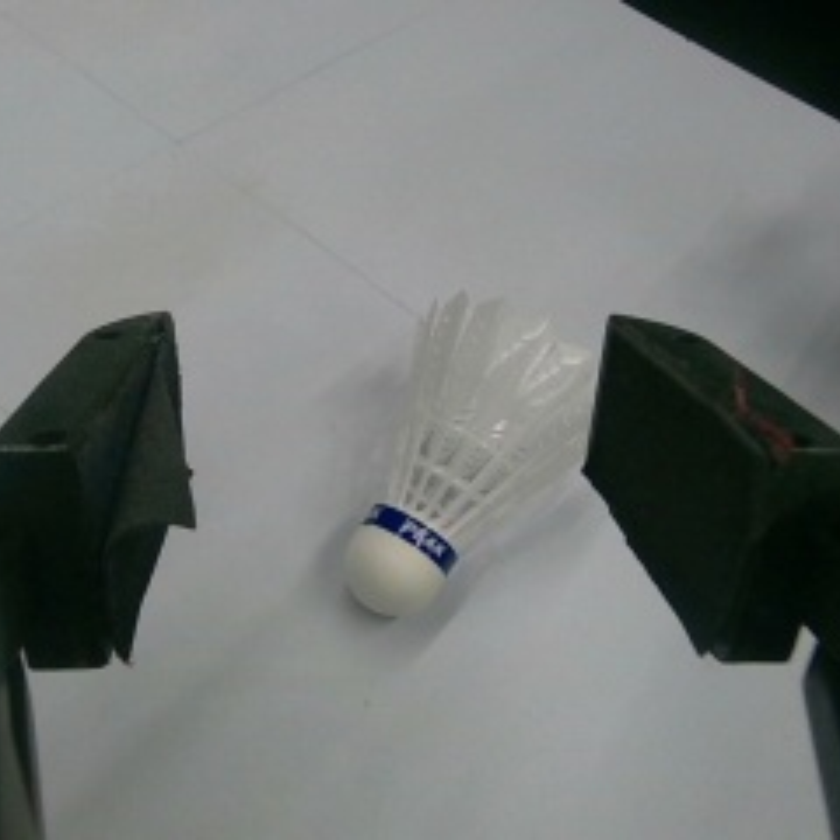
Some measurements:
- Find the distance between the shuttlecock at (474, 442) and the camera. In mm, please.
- Around 189 millimetres.
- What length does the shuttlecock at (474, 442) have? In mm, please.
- Around 75 millimetres.
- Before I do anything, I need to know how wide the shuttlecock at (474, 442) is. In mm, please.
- Around 43 millimetres.
